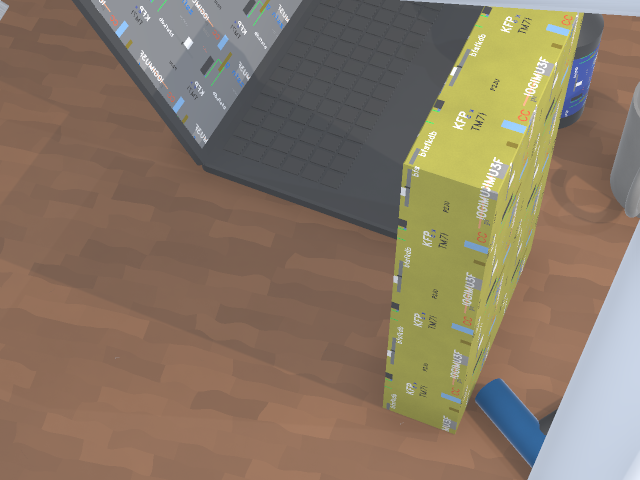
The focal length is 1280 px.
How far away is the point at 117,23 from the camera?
105.8 centimetres

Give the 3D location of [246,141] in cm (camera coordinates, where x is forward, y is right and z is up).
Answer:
(114.2, -6.6, 8.8)

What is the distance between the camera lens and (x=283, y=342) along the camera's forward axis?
3.370 ft

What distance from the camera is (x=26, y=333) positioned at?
1032 millimetres

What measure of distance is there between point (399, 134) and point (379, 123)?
0.022 meters

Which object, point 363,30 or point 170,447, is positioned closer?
point 170,447

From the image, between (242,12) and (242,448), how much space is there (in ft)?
1.382

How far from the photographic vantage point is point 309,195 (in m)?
1.104

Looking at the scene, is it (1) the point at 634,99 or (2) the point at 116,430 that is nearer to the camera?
(2) the point at 116,430

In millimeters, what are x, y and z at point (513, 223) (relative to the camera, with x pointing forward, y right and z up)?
(880, 133, 11)

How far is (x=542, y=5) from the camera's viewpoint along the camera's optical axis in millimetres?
392

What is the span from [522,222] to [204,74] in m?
0.345

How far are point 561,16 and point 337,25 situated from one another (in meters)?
0.423

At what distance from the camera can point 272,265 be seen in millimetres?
1074

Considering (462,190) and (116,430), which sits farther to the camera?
(116,430)

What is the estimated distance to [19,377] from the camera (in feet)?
3.302

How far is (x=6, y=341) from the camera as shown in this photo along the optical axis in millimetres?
1027
